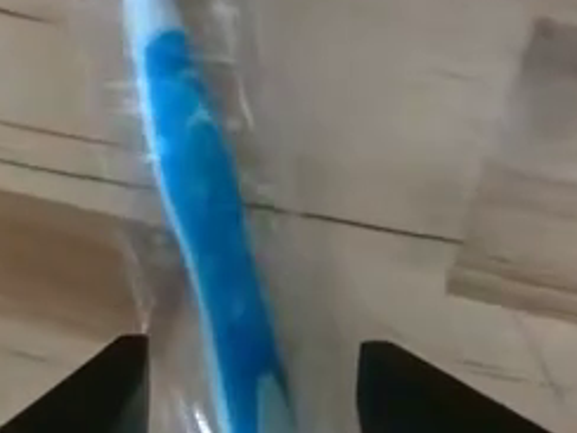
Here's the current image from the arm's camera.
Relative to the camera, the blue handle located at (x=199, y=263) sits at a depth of 11.1cm.
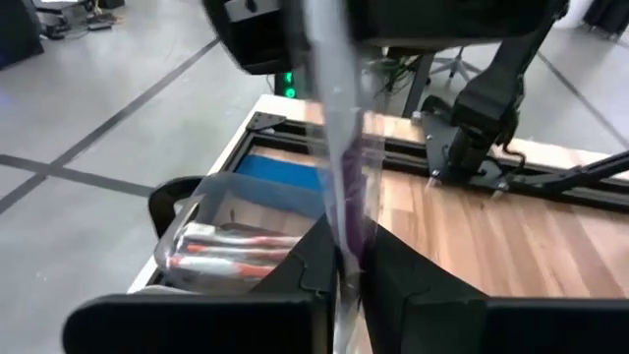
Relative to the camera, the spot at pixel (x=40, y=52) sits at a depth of 272.1cm.
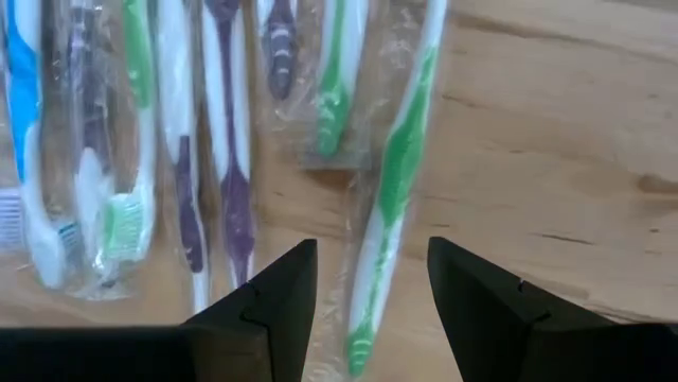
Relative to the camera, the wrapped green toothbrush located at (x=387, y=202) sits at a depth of 12.0cm.
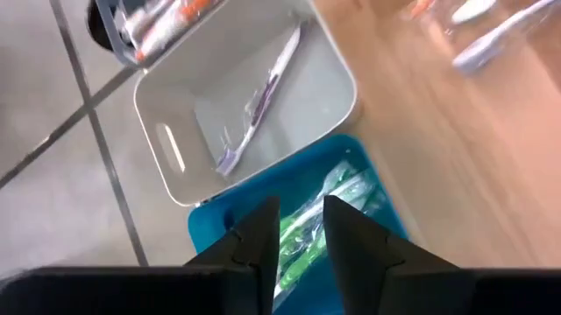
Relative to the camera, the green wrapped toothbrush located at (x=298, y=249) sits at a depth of 25.1cm.
